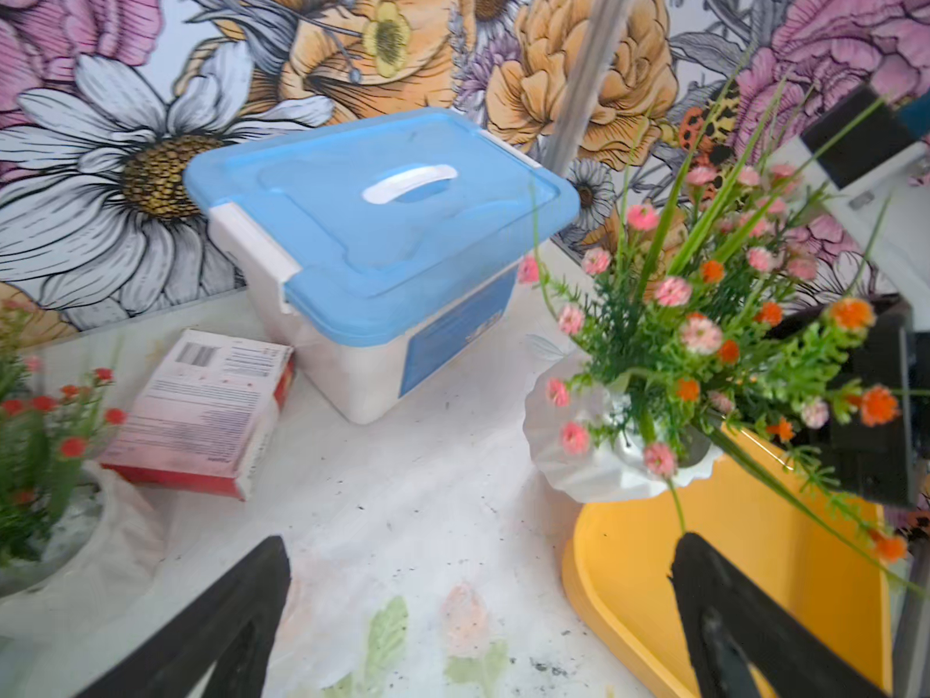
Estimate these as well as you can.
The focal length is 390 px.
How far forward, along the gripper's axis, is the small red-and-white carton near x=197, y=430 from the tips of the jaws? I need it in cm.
I'd say 19.8 cm.
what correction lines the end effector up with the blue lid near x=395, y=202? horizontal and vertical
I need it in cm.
8.3 cm left and 3.0 cm up, roughly.
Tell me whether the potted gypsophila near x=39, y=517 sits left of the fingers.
Yes.
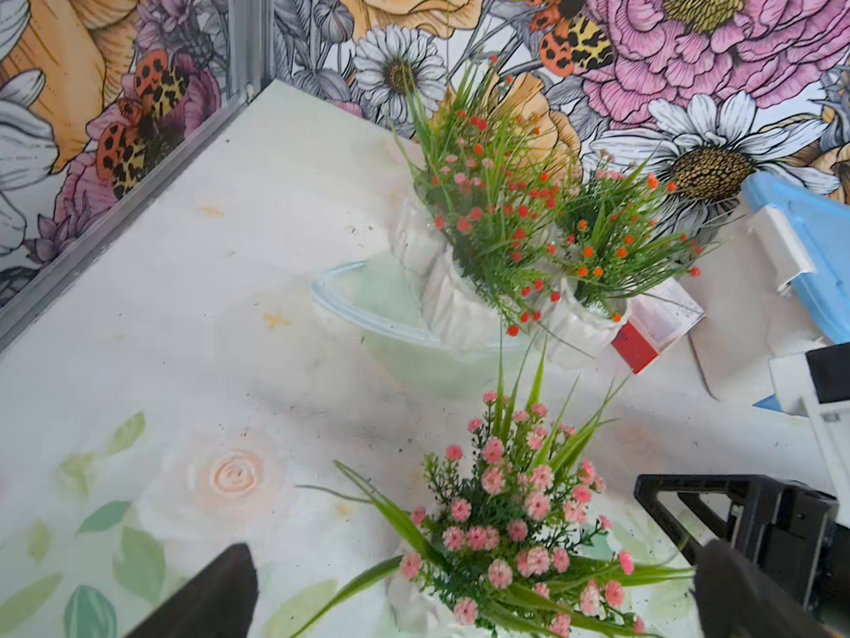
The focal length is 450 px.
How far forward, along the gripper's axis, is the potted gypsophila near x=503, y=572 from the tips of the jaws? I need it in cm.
I'd say 7.1 cm.
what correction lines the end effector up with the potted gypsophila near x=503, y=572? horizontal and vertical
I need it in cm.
0.9 cm right and 10.2 cm down, roughly.
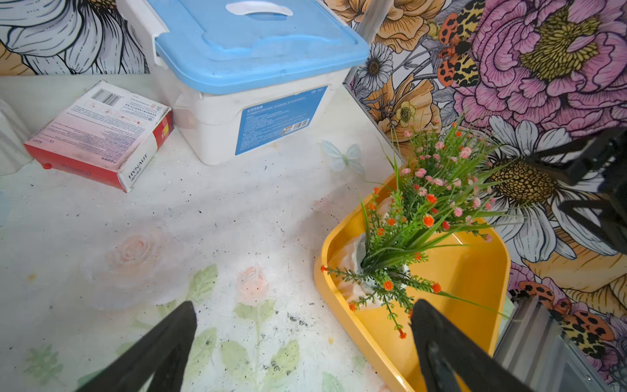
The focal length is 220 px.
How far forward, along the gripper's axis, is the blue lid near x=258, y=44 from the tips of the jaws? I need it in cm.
I'd say 25.8 cm.
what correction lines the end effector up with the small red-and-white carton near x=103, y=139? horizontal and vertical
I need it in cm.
26.6 cm left and 1.3 cm up, roughly.
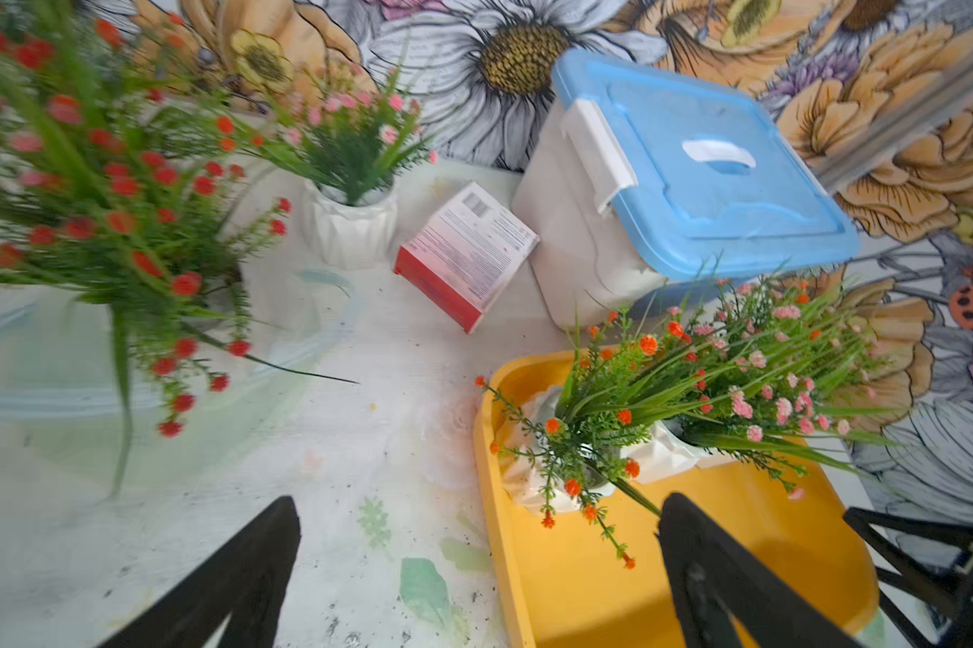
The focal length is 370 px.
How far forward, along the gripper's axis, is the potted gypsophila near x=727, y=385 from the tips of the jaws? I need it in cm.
I'd say 15.0 cm.
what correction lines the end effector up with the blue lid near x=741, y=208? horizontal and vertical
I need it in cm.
23.9 cm right and 1.3 cm up, roughly.
